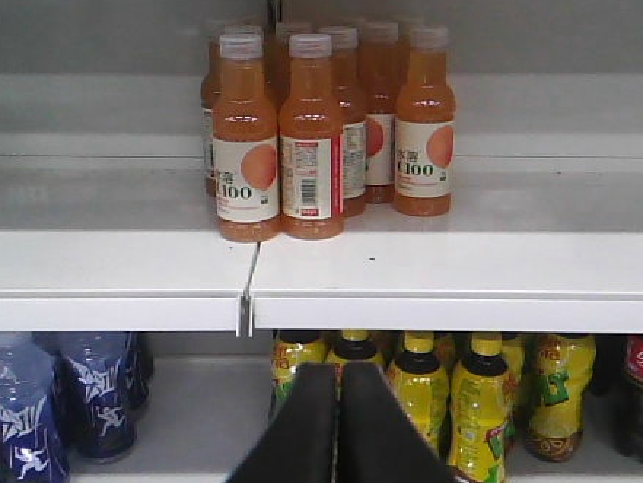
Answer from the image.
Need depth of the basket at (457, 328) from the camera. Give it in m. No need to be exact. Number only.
basket not found
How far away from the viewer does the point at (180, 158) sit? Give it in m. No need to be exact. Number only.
0.94
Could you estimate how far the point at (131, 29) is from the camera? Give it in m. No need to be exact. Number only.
0.88
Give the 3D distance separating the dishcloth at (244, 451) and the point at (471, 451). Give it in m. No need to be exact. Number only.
dishcloth not found
